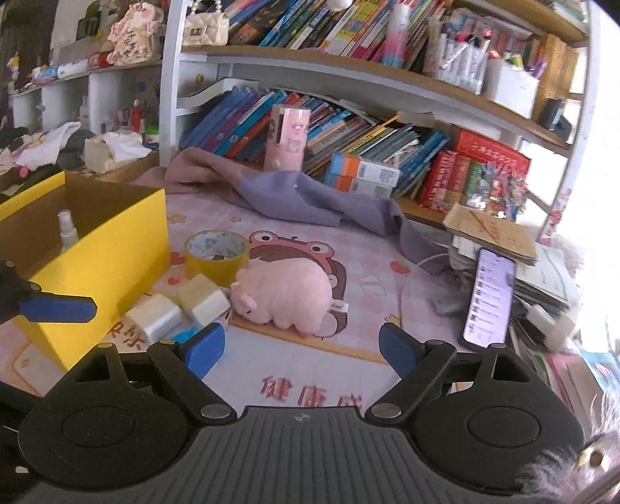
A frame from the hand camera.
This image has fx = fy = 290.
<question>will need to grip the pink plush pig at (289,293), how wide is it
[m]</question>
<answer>0.071 m</answer>
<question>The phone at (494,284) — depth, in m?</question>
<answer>0.355 m</answer>
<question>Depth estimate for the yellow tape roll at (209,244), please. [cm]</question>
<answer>40.3 cm</answer>
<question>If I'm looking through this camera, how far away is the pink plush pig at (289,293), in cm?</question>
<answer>28.7 cm</answer>
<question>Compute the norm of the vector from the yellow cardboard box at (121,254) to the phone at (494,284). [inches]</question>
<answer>19.1 in</answer>
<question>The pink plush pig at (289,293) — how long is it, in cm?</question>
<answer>10.4 cm</answer>
